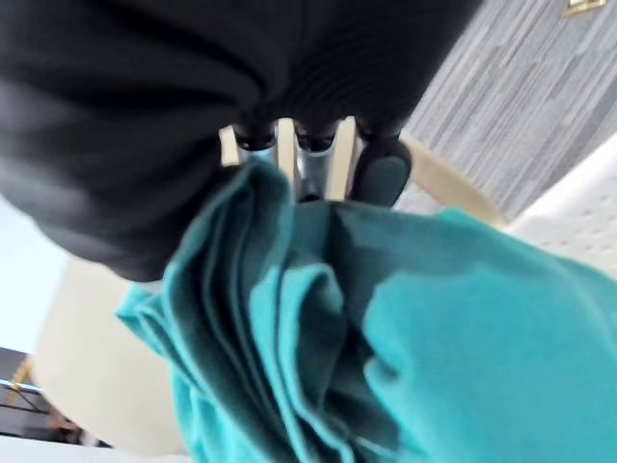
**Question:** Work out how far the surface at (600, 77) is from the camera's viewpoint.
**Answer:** Approximately 60.3 cm.

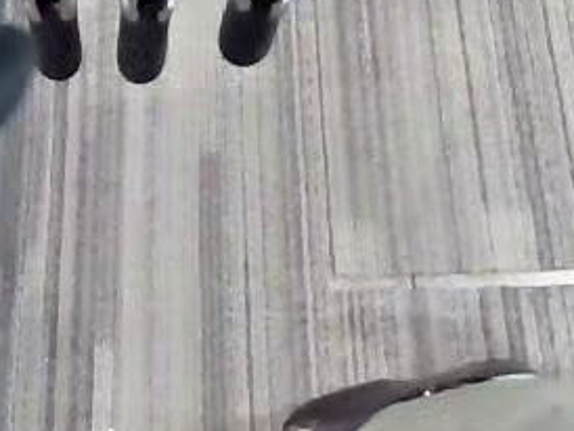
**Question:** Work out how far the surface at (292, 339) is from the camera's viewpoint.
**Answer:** Approximately 53.6 cm.

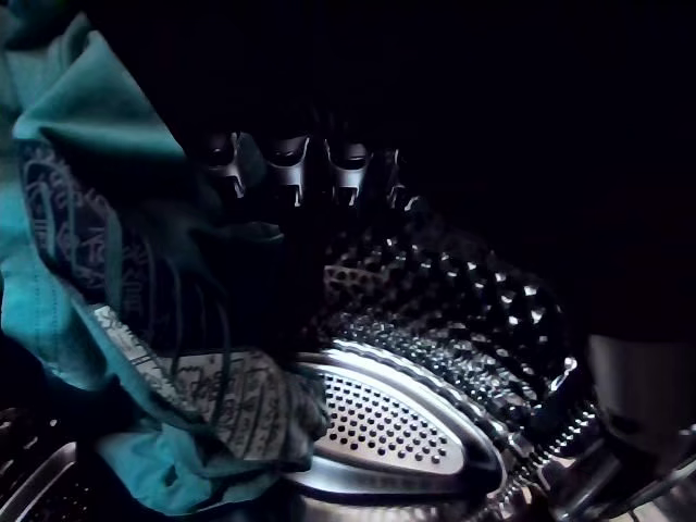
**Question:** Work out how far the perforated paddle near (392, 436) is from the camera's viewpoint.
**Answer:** Approximately 47.6 cm.

